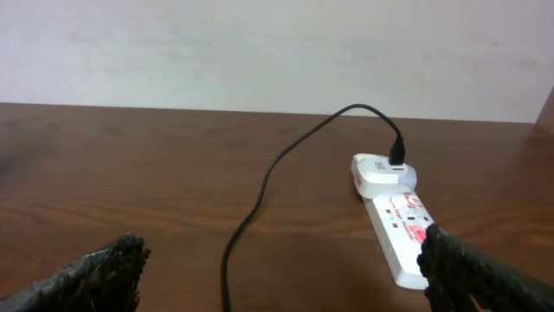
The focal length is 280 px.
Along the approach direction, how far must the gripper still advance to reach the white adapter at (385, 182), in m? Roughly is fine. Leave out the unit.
0.21
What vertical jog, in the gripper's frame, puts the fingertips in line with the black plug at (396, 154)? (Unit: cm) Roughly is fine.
7 down
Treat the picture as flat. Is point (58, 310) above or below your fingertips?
below
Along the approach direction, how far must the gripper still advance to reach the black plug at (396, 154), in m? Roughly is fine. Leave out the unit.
0.23
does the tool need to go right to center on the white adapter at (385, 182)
yes
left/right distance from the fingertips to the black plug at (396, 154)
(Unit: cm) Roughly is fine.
15 to the right
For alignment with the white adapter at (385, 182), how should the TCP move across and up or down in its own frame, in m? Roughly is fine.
0.13 to the right / 0.09 down
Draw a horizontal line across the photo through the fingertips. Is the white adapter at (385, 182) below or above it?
above
